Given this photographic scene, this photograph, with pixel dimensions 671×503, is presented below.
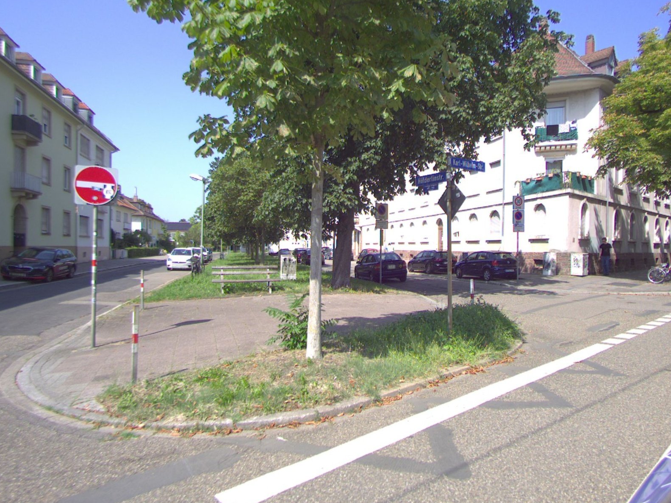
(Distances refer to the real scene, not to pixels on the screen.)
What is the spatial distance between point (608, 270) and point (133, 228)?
238 feet

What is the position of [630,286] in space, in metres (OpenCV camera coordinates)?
(11.23, 1.27, 15.86)

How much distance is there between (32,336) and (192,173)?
12582 millimetres

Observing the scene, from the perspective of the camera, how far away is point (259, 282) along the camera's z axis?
44.4ft

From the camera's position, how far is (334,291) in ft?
42.5

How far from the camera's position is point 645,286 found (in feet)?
52.0

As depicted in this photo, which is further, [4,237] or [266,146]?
[4,237]

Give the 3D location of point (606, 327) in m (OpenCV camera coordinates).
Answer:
(5.38, 1.46, 8.30)

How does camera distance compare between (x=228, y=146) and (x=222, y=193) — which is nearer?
(x=228, y=146)

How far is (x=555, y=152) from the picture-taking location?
23.8 m

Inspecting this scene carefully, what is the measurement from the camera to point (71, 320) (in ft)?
29.9

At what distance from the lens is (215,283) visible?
44.1 feet

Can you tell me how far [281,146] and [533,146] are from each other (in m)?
22.8

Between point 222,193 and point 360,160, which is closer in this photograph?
point 360,160

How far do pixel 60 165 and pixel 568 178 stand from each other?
33.5m

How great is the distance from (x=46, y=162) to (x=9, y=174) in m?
5.40

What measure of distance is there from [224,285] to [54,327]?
4689 millimetres

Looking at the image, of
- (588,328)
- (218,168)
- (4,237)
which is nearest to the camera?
(588,328)

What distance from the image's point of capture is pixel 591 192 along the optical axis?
70.5ft

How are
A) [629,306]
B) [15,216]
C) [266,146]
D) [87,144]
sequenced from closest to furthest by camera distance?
1. [266,146]
2. [629,306]
3. [15,216]
4. [87,144]

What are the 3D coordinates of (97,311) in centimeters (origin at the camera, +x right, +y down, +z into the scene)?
(-586, 143, 1045)

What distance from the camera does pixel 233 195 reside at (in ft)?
75.8

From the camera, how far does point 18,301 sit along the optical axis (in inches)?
453
